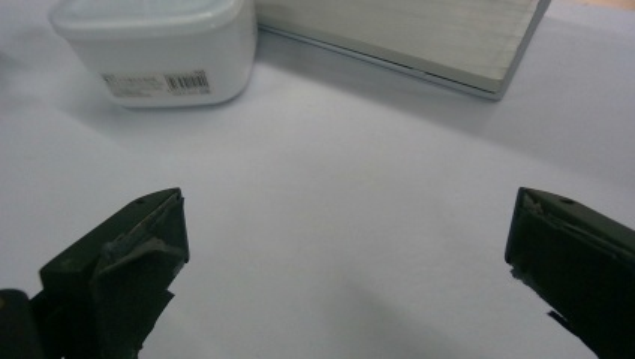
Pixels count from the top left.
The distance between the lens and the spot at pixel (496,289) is 143 mm.
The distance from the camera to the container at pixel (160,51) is 192 mm.
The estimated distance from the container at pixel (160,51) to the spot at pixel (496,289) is 218 mm.
